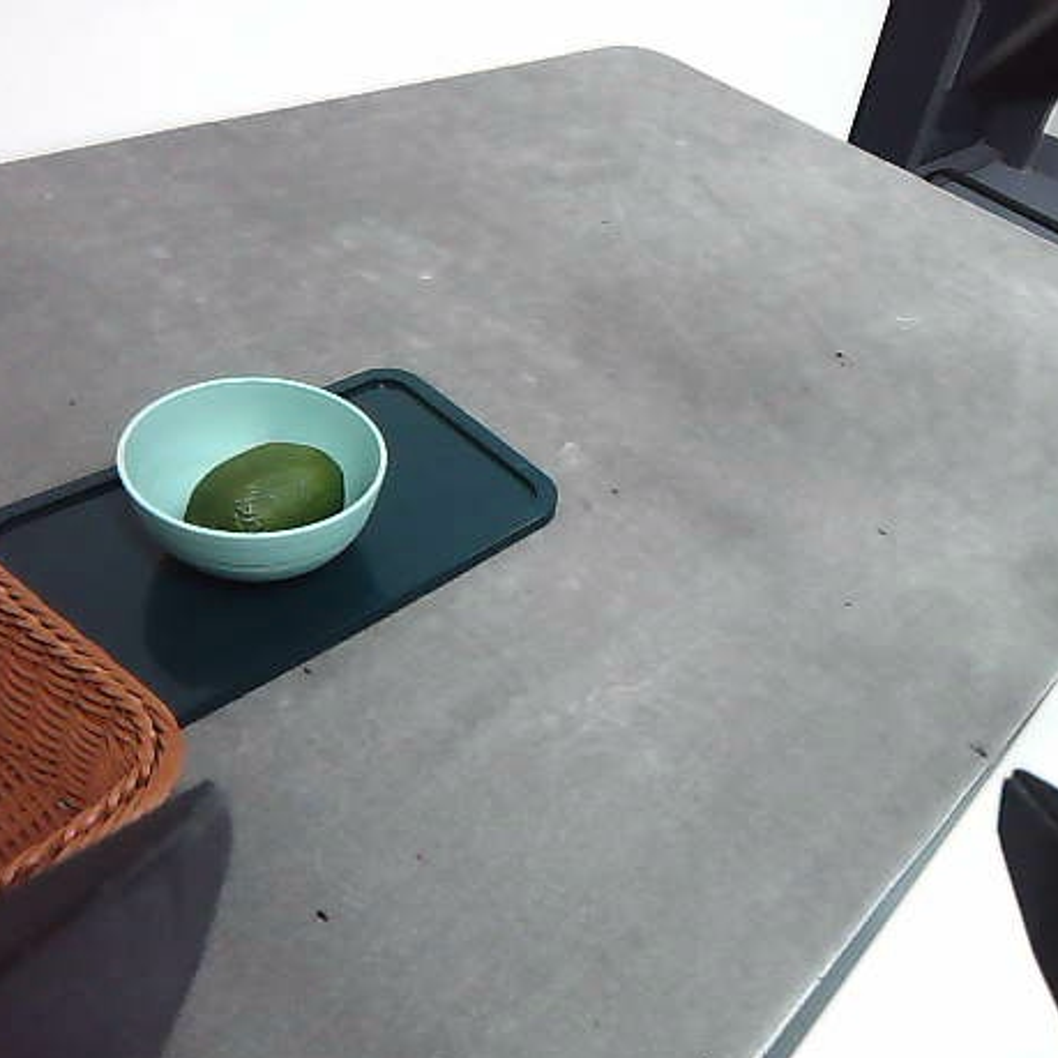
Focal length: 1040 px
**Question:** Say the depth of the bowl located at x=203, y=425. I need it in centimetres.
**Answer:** From where the picture was taken, the bowl located at x=203, y=425 is about 54.4 cm away.

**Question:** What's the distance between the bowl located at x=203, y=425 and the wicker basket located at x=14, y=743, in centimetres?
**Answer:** The segment joining the bowl located at x=203, y=425 and the wicker basket located at x=14, y=743 has a length of 18.9 cm.

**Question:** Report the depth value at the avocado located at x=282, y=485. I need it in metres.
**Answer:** The avocado located at x=282, y=485 is at a depth of 0.521 m.

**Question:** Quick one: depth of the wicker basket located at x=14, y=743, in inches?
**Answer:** From the lens, the wicker basket located at x=14, y=743 is about 16.7 in away.

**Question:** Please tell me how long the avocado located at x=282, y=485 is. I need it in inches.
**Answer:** Physically, the avocado located at x=282, y=485 is about 2.7 in in length.

